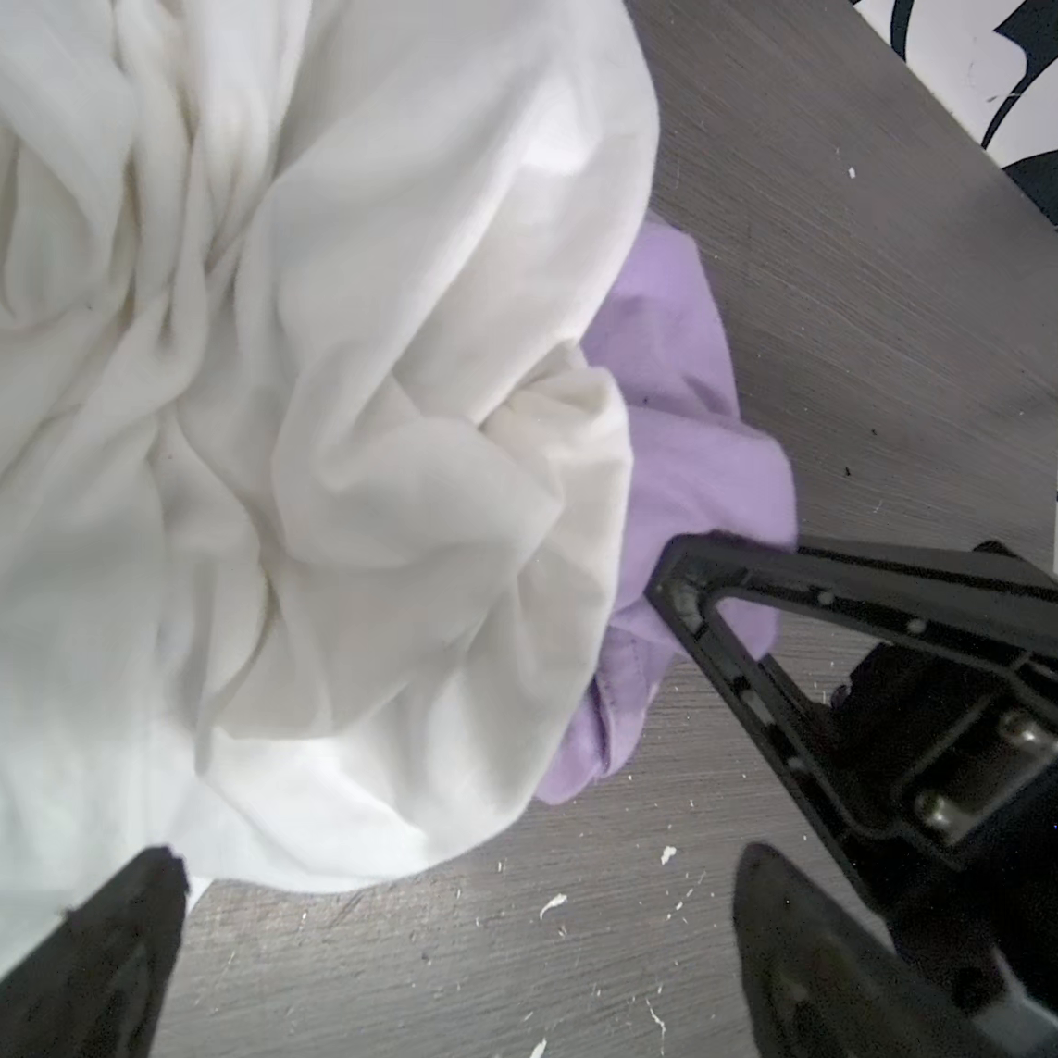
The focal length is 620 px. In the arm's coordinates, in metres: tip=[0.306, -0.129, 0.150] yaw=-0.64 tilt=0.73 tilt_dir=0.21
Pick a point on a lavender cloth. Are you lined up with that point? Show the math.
Lavender cloth: at (708, 472)
Going straight down, the gripper lands at: (319, 789)
Offset right in the image ≈ 0.065 m
Offset up in the image ≈ 0.066 m
Image right, in the arm's axes = (cos(yaw), sin(yaw)) = (cos(-0.64), sin(-0.64)) = (0.802, -0.597)
Image up, in the arm's axes = (-sin(yaw), cos(yaw)) = (0.597, 0.802)
Move = offset right · image right + offset up · image up = 0.065 · (0.802, -0.597) + 0.066 · (0.597, 0.802) = (0.092, 0.014) m
Goal = tip + move = (0.306, -0.129) + (0.092, 0.014) = (0.398, -0.115) m
Distance to move = √(0.092² + 0.014²) = 0.093 m
Lined up (within 0.02 m)? 0.093 ≥ 0.02, so no
